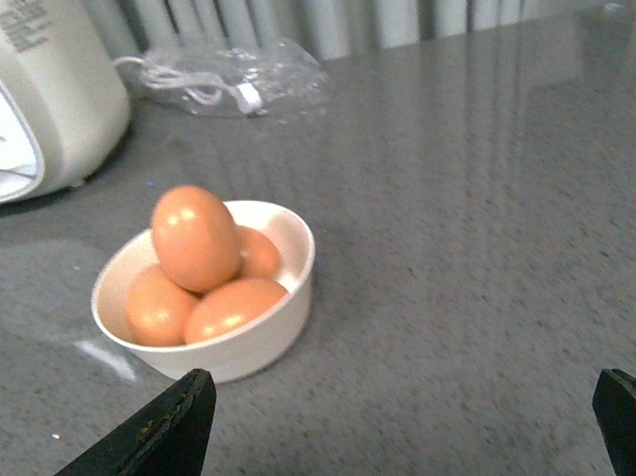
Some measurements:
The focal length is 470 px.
Q1. How far must the end effector travel sideways and vertically to aim directly at the white kitchen appliance?
A: left 26 centimeters, then up 1 centimeter B: right 26 centimeters, then up 1 centimeter
A1. A: left 26 centimeters, then up 1 centimeter

Q2. The white bowl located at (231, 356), relative to the gripper: left side or right side?
A: right B: left
A2. B: left

Q3. Do you know how far the fingertips are from the top egg?
A: 47 centimeters B: 16 centimeters C: 27 centimeters
A3. B: 16 centimeters

Q4. What distance along the pointing axis separates the jaws from the white bowl?
A: 20 centimeters B: 10 centimeters
A4. B: 10 centimeters

